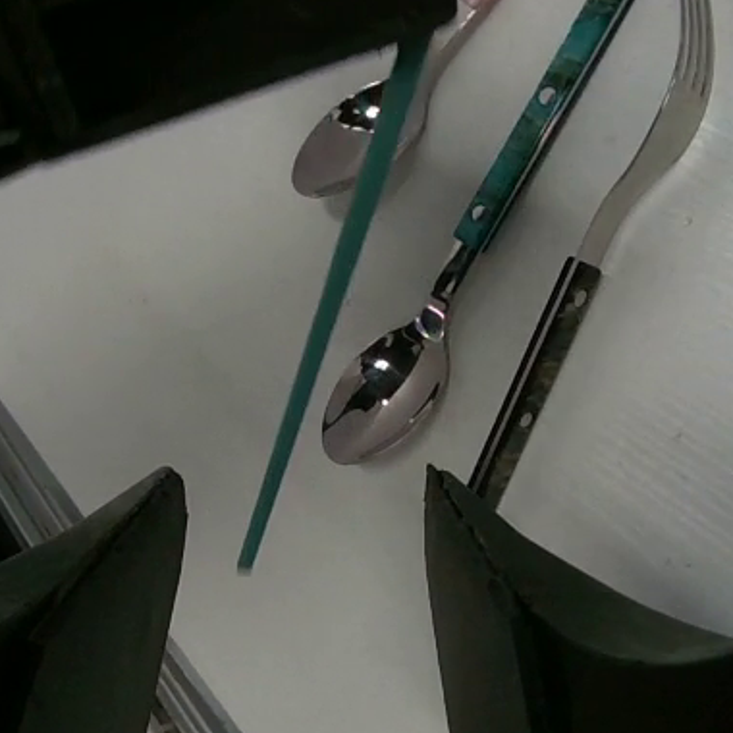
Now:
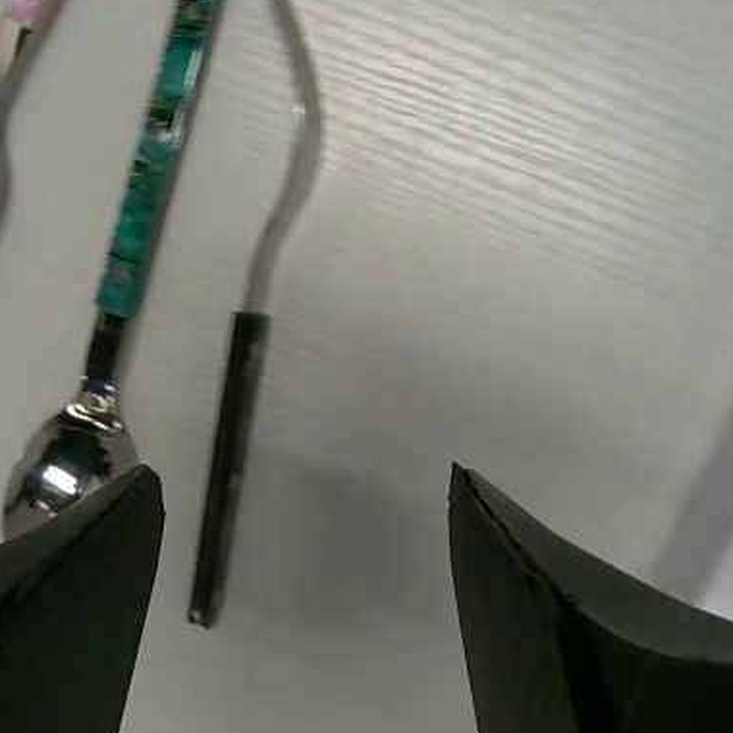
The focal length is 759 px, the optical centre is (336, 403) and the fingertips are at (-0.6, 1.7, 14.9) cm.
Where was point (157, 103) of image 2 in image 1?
[554, 68]
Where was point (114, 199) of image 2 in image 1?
[497, 151]
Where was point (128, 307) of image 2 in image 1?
[479, 240]
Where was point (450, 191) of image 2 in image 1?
out of view
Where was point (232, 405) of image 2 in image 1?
[542, 344]
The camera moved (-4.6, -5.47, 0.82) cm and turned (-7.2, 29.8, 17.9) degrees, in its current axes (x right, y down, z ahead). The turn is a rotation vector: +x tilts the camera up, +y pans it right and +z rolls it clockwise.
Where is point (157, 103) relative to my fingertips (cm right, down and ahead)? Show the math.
Same point in image 1: (554, 68)
Lens distortion: small
With the camera's turn undone = (554, 68) rotated by (7.2, -29.8, -17.9) degrees = (14, -56)
Parallax in y = -56 − 103 = -159 px
Pixels from centre = -56 − 403 = -459 px
Depth = (focal length × move down − pixels from centre × move ahead) / parallax = (759 × (-5.47) − (-459) × 0.82) / (-159) = (-4151.73 − (-376.38)) / (-159) = -3775.35 / (-159) = 23.7 cm
Right of the camera = (x − centre x) × depth / focal length = (157 − 336) × 23.7 / 759 = -5.6 cm
Down from the camera = (y − centre y) × depth / focal length = (103 − 403) × 23.7 / 759 = -9.4 cm
From the fingertips = (right, down, depth) − fingertips = (-5.6, -9.4, 23.7) − (-0.6, 1.7, 14.9) = (-5.0, -11.1, 8.8) cm
Would the fingertips close on that exact spot? no
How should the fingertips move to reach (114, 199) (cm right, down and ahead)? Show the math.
Same point in image 1: (497, 151)
Lens distortion: small
With the camera's turn undone = (497, 151) rotated by (7.2, -29.8, -17.9) degrees = (-19, 46)
Parallax in y = 46 − 199 = -153 px
Pixels from centre = 46 − 403 = -357 px
Depth = (focal length × move down − pixels from centre × move ahead) / parallax = (759 × (-5.47) − (-357) × 0.82) / (-153) = (-4151.73 − (-292.74)) / (-153) = -3858.99 / (-153) = 25.2 cm
Right of the camera = (x − centre x) × depth / focal length = (114 − 336) × 25.2 / 759 = -7.4 cm
Down from the camera = (y − centre y) × depth / focal length = (199 − 403) × 25.2 / 759 = -6.8 cm
From the fingertips = (right, down, depth) − fingertips = (-7.4, -6.8, 25.2) − (-0.6, 1.7, 14.9) = (-6.8, -8.5, 10.3) cm
Would the fingertips close on that exact spot? no
